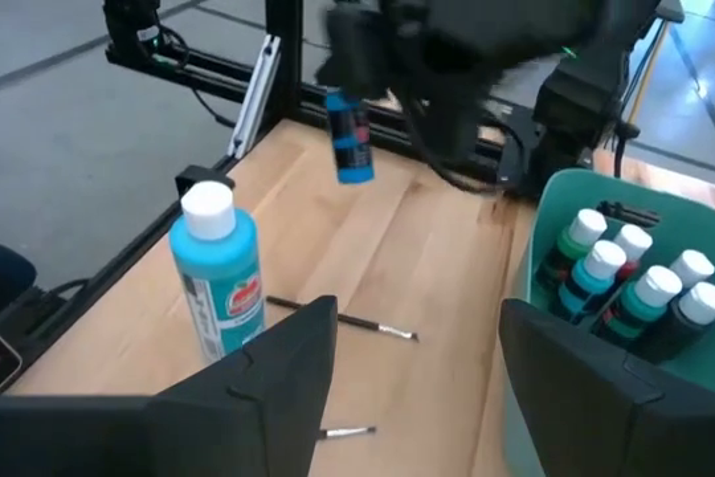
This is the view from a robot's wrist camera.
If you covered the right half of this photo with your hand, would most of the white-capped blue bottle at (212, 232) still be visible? yes
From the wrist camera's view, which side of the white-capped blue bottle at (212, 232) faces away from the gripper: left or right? left
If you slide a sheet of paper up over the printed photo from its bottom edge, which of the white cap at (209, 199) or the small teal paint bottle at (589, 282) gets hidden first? the small teal paint bottle
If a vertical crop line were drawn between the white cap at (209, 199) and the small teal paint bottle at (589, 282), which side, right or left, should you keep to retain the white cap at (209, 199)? left
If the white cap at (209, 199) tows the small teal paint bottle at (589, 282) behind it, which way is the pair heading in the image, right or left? left
